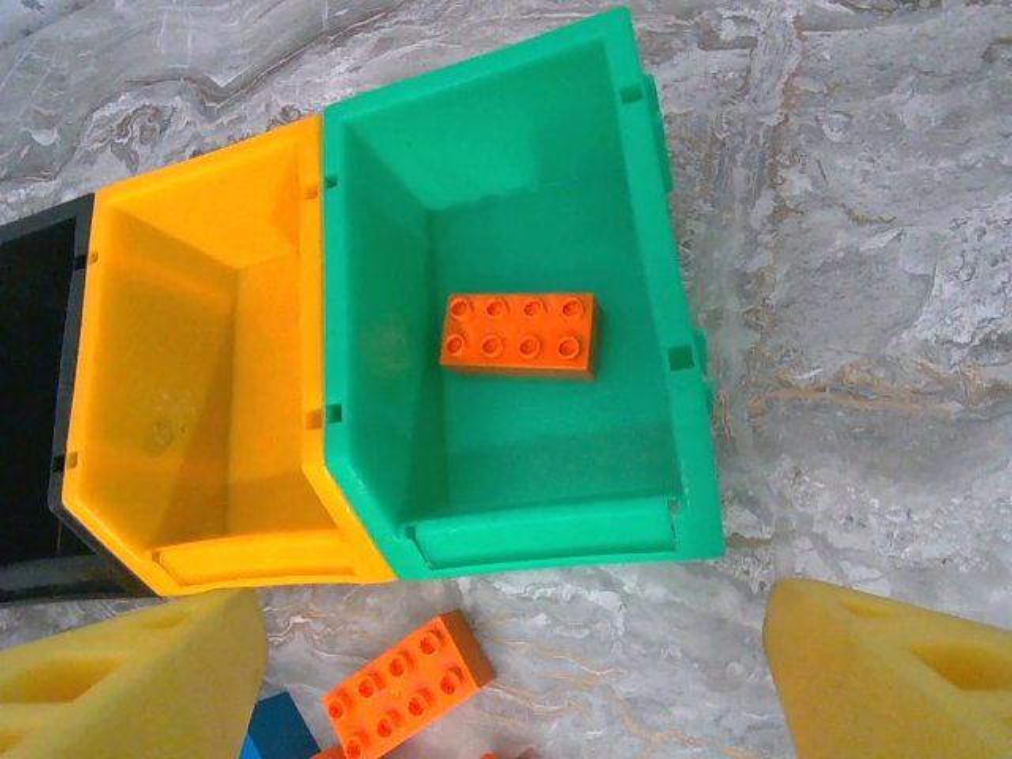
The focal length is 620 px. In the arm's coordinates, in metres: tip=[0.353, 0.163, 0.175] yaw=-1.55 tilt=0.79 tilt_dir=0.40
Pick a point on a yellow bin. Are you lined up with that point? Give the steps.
Yellow bin: pixel (192, 396)
Going straight down, the gripper lands at: (663, 577)
Offset right in the image ~ -0.209 m
Offset up in the image ~ 0.086 m
Image right, in the arm's axes = (cos(yaw), sin(yaw)) = (cos(-1.55), sin(-1.55)) = (0.021, -1.000)
Image up, in the arm's axes = (-sin(yaw), cos(yaw)) = (1.000, 0.021)
Move = offset right * image right + offset up * image up = -0.209 * (0.021, -1.000) + 0.086 * (1.000, 0.021) = (0.082, 0.211) m
Goal = tip + move = (0.353, 0.163) + (0.082, 0.211) = (0.435, 0.374) m
Length of the move = sqrt(0.082**2 + 0.211**2) = 0.226 m
Lined up (within 0.02 m)? 0.226 >= 0.02, so no
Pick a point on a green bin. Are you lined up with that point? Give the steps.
Green bin: pixel (524, 457)
Going straight down, the gripper lands at: (663, 577)
Offset right in the image ~ -0.052 m
Offset up in the image ~ 0.049 m
Image right, in the arm's axes = (cos(yaw), sin(yaw)) = (cos(-1.55), sin(-1.55)) = (0.021, -1.000)
Image up, in the arm's axes = (-sin(yaw), cos(yaw)) = (1.000, 0.021)
Move = offset right * image right + offset up * image up = -0.052 * (0.021, -1.000) + 0.049 * (1.000, 0.021) = (0.048, 0.053) m
Goal = tip + move = (0.353, 0.163) + (0.048, 0.053) = (0.401, 0.216) m
Length of the move = sqrt(0.048**2 + 0.053**2) = 0.072 m
Lined up (within 0.02 m)? 0.072 >= 0.02, so no
